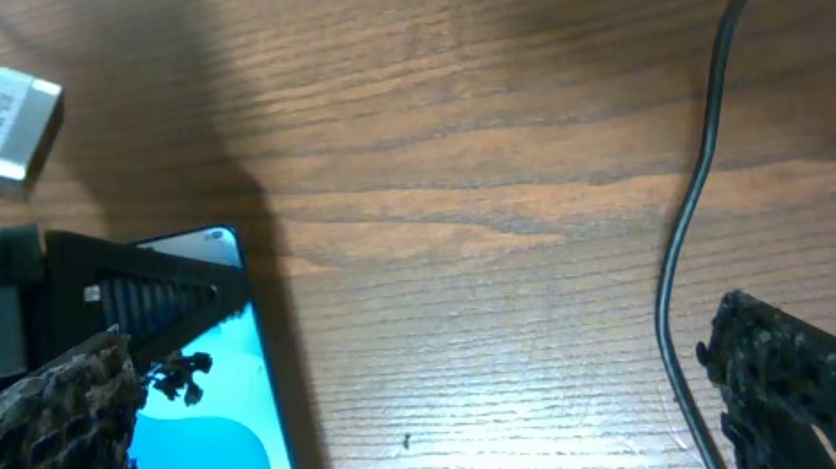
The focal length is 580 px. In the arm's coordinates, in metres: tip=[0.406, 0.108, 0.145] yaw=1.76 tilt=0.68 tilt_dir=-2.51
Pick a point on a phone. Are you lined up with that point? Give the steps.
Phone: pixel (222, 436)
Where the gripper would land if lowered straight down: (522, 303)
Offset right in the picture ~ -0.129 m
Offset up in the picture ~ -0.061 m
Picture right, in the arm's axes = (cos(yaw), sin(yaw)) = (cos(1.76), sin(1.76)) = (-0.188, 0.982)
Picture up, in the arm's axes = (-sin(yaw), cos(yaw)) = (-0.982, -0.188)
Move = offset right * picture right + offset up * picture up = -0.129 * (-0.188, 0.982) + (-0.061) * (-0.982, -0.188) = (0.084, -0.115) m
Target = tip + move = (0.406, 0.108) + (0.084, -0.115) = (0.490, -0.007) m
Length of the move = sqrt(0.084**2 + (-0.115)**2) = 0.142 m
Lined up (within 0.02 m)? 0.142 >= 0.02, so no
